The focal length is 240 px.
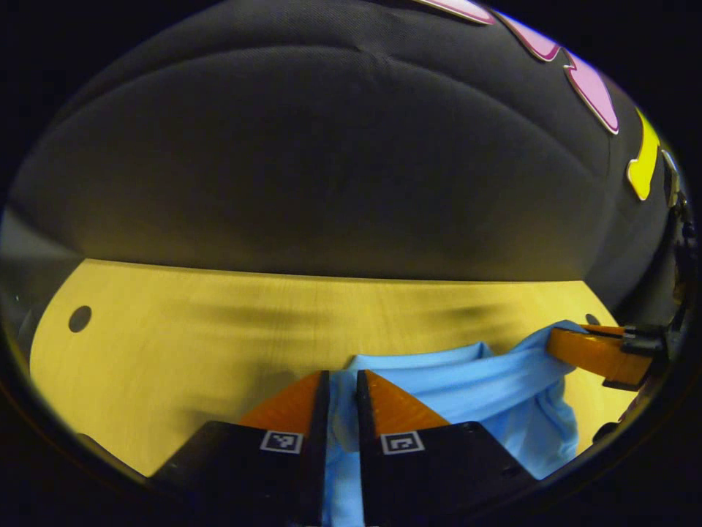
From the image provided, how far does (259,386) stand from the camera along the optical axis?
17.7cm

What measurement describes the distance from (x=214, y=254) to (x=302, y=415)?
209 millimetres

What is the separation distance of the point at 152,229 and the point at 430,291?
0.339m

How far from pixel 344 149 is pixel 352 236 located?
0.096m

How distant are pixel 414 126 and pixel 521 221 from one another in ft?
0.542

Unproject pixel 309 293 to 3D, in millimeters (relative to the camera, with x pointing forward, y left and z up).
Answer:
(271, 48, -40)

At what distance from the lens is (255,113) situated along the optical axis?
105 mm

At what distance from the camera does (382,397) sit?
105mm

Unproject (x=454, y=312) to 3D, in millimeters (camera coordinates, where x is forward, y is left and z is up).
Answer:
(276, -132, -70)

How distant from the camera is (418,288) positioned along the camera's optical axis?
297mm

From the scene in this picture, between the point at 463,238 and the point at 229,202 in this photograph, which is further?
the point at 463,238

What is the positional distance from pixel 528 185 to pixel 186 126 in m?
0.272

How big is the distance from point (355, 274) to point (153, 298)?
0.267m

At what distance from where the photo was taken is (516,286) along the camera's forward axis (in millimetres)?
319

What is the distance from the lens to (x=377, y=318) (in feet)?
0.850

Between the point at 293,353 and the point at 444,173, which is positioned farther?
the point at 293,353

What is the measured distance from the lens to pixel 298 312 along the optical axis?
0.252m

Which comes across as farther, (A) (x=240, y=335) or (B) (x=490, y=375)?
(A) (x=240, y=335)

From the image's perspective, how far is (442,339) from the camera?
246 mm

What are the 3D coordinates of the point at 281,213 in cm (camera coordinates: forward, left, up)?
(18.3, 5.7, 4.6)

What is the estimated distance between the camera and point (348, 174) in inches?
6.03

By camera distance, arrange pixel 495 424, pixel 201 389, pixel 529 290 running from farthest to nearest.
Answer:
1. pixel 529 290
2. pixel 201 389
3. pixel 495 424

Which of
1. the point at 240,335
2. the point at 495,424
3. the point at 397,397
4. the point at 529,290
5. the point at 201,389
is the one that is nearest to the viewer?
the point at 397,397
